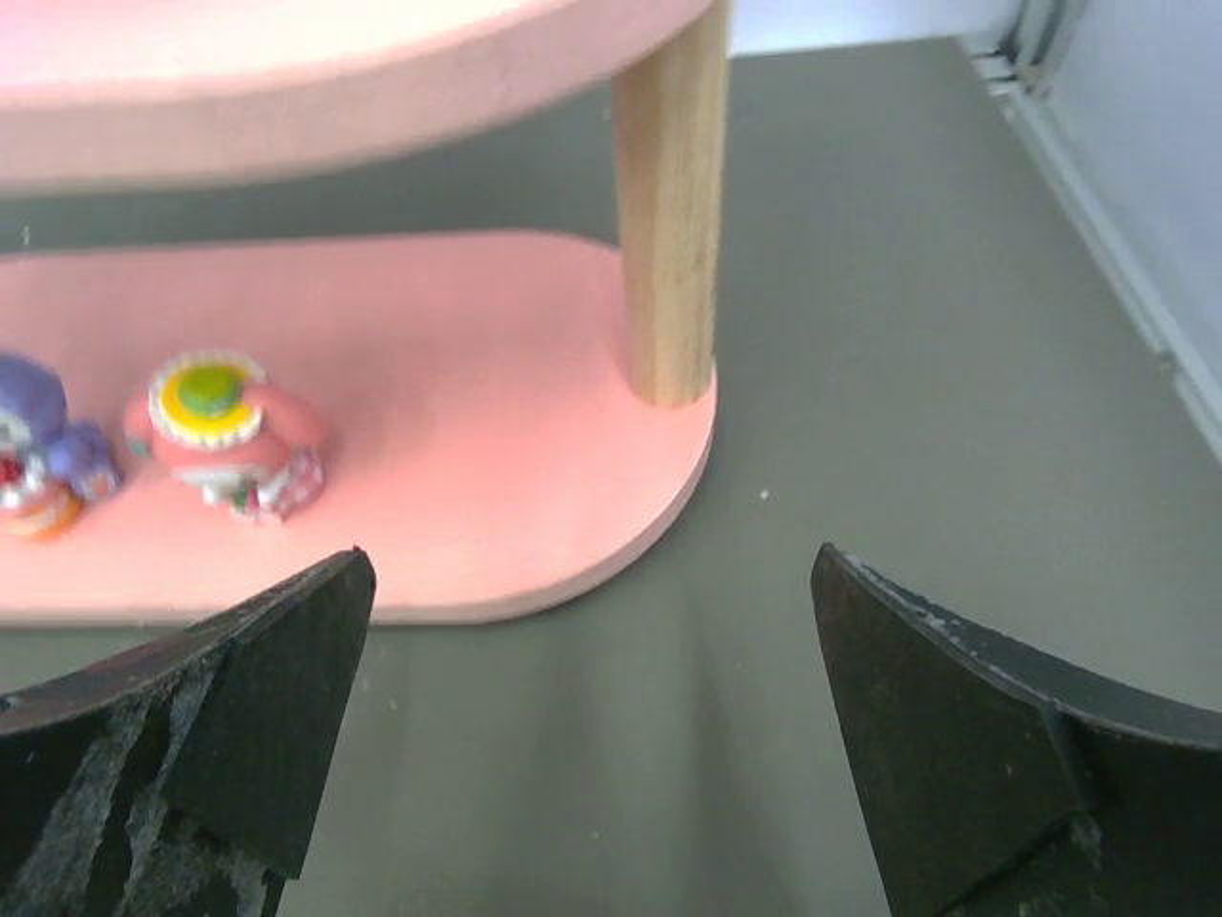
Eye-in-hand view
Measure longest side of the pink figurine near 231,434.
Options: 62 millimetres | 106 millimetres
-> 62 millimetres
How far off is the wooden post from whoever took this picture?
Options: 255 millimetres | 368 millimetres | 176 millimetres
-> 176 millimetres
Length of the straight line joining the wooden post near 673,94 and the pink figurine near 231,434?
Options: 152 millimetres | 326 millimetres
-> 152 millimetres
